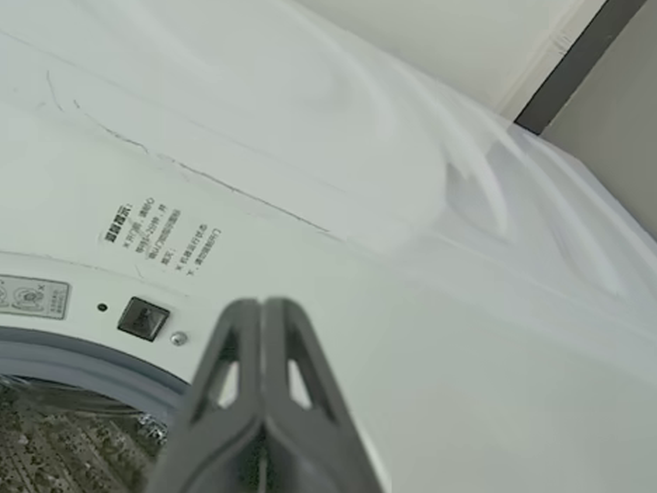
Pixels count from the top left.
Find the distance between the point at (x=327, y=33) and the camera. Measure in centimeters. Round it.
Maybe 69 cm.
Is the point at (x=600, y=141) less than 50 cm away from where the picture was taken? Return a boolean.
false
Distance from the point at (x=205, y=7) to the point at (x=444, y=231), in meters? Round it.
0.26 m or so.
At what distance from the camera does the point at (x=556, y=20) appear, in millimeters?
Estimated at 911 mm.
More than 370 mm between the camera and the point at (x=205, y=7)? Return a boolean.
true
